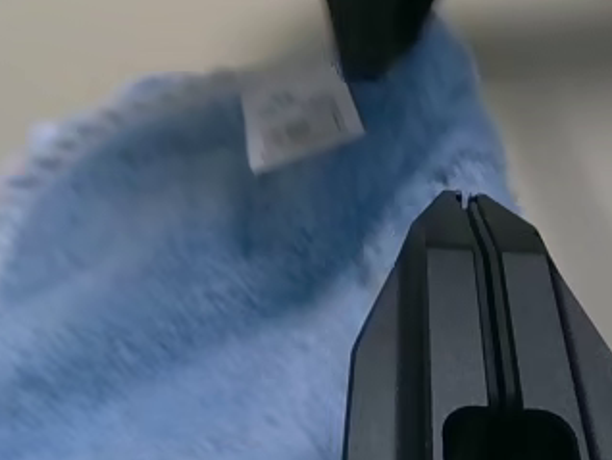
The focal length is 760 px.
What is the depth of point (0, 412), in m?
0.16
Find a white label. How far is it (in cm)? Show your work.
Position in the image: (299, 108)
Endpoints: (245, 126), (348, 91)
Apparent size = √((348 - 245)² + (126 - 91)²) = 109 px
True size ≈ 3.1 cm
Distance from the camera = focal length × true size / apparent size = 760 × 3.1 / 109 = 21.6 cm
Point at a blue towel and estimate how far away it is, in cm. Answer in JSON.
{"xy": [101, 455], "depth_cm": 15.6}
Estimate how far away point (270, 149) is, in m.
0.21
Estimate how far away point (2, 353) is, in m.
0.16
